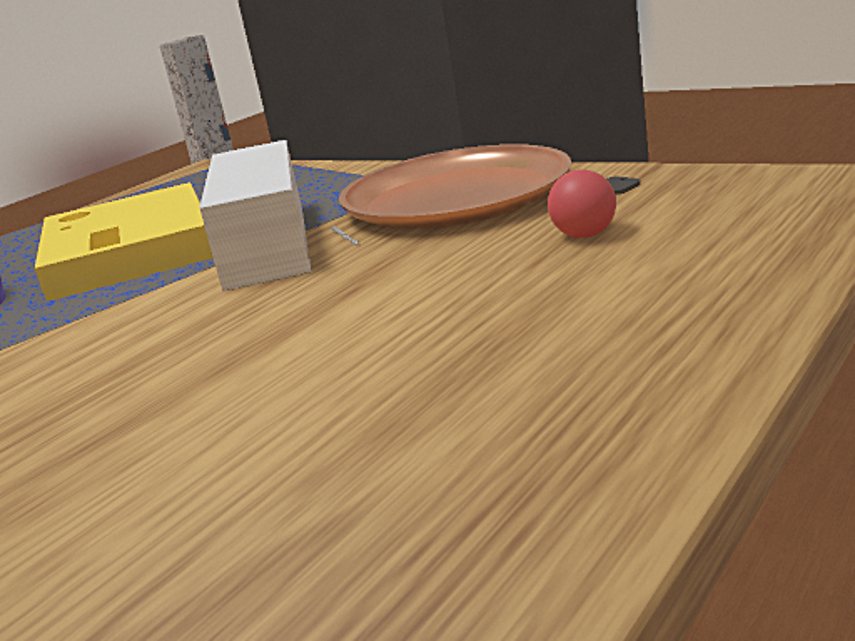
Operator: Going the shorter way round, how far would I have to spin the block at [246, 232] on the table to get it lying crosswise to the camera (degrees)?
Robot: approx. 81°
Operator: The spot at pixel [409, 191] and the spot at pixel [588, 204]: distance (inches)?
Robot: approx. 8 inches
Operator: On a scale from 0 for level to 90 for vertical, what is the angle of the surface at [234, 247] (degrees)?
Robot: approx. 90°
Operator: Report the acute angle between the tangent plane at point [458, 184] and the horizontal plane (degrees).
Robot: approx. 0°
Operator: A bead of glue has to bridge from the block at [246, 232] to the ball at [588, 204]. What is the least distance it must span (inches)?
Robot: approx. 6 inches
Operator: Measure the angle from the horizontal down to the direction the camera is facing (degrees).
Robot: approx. 23°
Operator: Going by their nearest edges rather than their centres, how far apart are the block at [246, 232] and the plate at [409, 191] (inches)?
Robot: approx. 1 inch
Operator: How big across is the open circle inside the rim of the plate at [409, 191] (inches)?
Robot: approx. 6 inches
